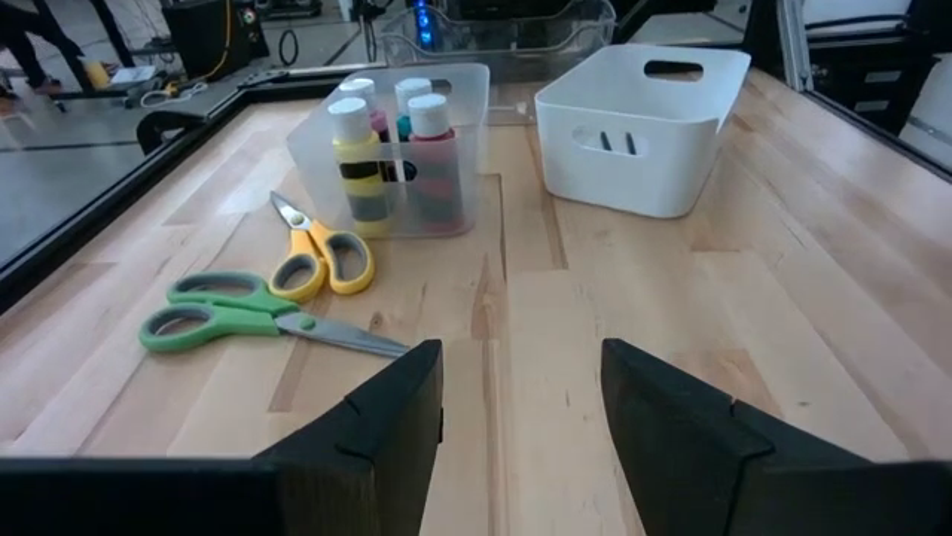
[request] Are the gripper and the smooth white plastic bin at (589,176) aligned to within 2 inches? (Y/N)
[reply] N
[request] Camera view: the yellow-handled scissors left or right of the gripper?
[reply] left
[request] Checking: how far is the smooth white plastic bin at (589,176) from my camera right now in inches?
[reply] roughly 15.0 inches
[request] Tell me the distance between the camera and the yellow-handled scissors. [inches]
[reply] roughly 14.5 inches
